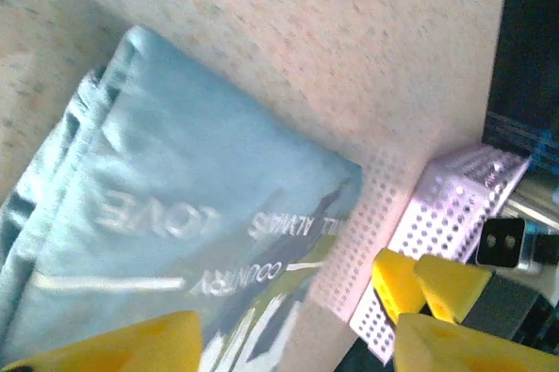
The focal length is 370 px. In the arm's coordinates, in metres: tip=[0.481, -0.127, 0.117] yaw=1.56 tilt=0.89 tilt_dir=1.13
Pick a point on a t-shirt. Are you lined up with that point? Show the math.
T-shirt: pixel (180, 207)
Where the gripper would land, going straight down: (153, 204)
Gap right in the picture ≈ 0.008 m
Gap up in the picture ≈ -0.009 m
Picture right, in the arm's axes = (cos(yaw), sin(yaw)) = (cos(1.56), sin(1.56)) = (0.011, 1.000)
Picture up, in the arm's axes = (-sin(yaw), cos(yaw)) = (-1.000, 0.011)
Move = gap right × picture right + gap up × picture up = 0.008 × (0.011, 1.000) + (-0.009) × (-1.000, 0.011) = (0.009, 0.008) m
Goal = tip + move = (0.481, -0.127) + (0.009, 0.008) = (0.490, -0.119) m
Length of the move = √(0.009² + 0.008²) = 0.012 m
Lined up (within 0.02 m)? 0.012 < 0.02, so yes
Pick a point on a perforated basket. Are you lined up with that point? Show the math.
Perforated basket: pixel (443, 198)
Where the gripper would land, going straight down: (153, 204)
Gap right in the picture ≈ 0.328 m
Gap up in the picture ≈ -0.240 m
Picture right, in the arm's axes = (cos(yaw), sin(yaw)) = (cos(1.56), sin(1.56)) = (0.011, 1.000)
Picture up, in the arm's axes = (-sin(yaw), cos(yaw)) = (-1.000, 0.011)
Move = gap right × picture right + gap up × picture up = 0.328 × (0.011, 1.000) + (-0.240) × (-1.000, 0.011) = (0.244, 0.325) m
Goal = tip + move = (0.481, -0.127) + (0.244, 0.325) = (0.725, 0.198) m
Length of the move = √(0.244² + 0.325²) = 0.406 m
Lined up (within 0.02 m)? 0.406 ≥ 0.02, so no
